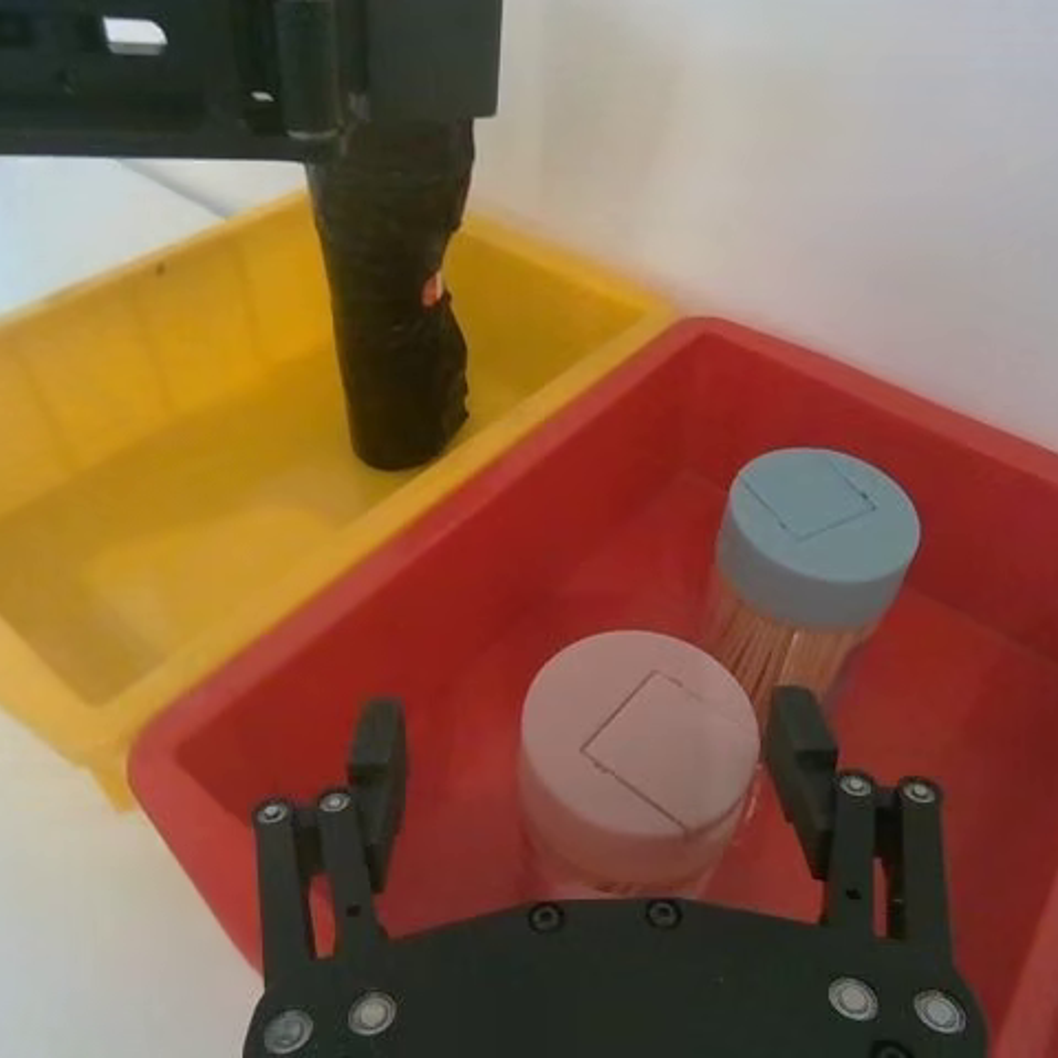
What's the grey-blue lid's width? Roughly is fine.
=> approximately 5 cm
